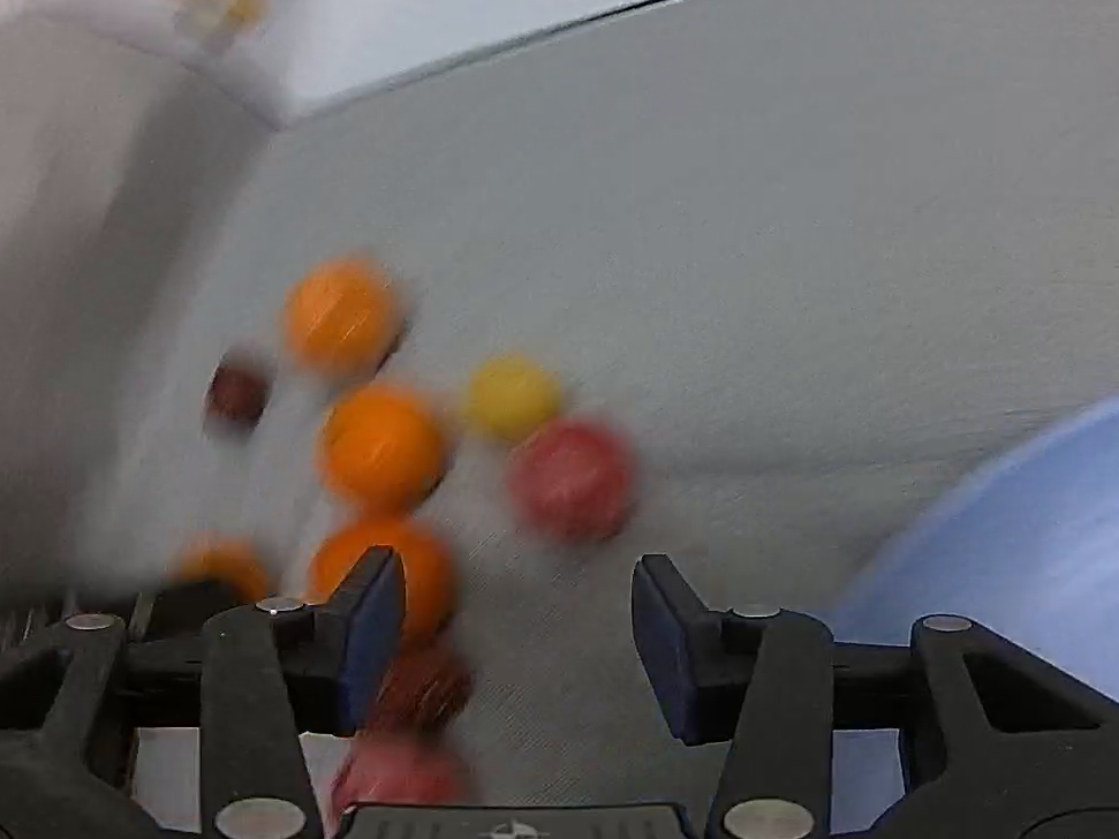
The camera's distance to the red fruit near 572,478 comes out to 8 inches.
